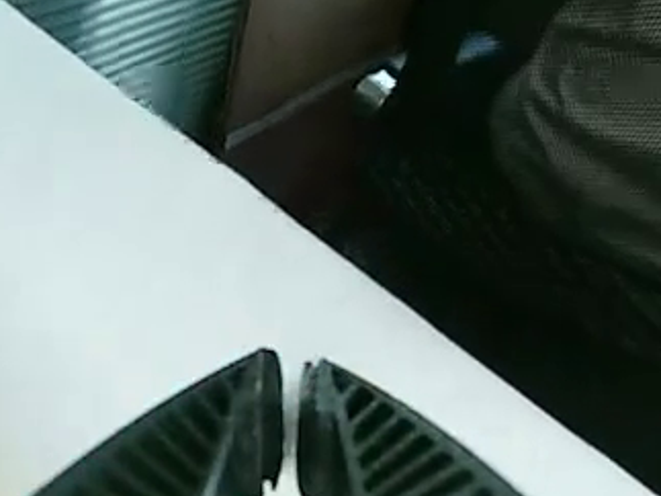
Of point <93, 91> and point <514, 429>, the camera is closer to point <514, 429>.
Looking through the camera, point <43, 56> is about fifty-four centimetres away.
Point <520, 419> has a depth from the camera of forty-seven centimetres.
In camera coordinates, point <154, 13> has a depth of one hundred nine centimetres.
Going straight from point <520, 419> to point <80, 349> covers twenty-two centimetres.
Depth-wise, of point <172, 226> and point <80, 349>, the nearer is point <80, 349>.
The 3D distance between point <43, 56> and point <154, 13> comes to fifty-seven centimetres.
